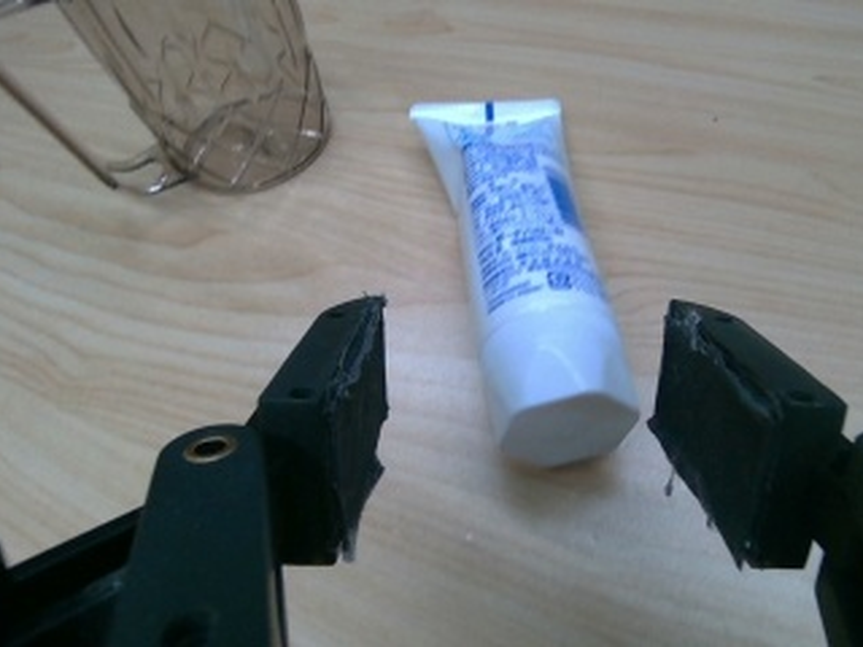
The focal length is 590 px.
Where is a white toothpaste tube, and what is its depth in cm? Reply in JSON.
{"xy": [554, 365], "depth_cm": 13.9}
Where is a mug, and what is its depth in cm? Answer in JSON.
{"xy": [209, 60], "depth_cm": 19.5}
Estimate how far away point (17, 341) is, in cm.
21.2
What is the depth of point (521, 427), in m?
0.140
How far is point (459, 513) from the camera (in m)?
0.161
